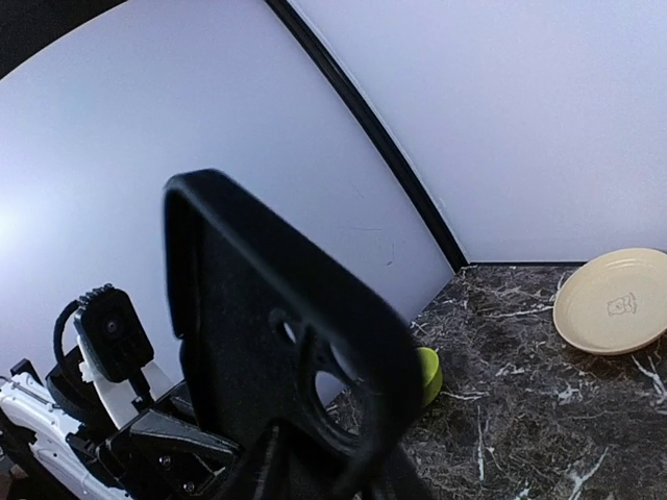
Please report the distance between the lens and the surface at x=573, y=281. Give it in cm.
44.8 cm

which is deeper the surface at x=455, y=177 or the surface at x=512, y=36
the surface at x=455, y=177

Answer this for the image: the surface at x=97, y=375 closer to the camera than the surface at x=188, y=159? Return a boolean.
true

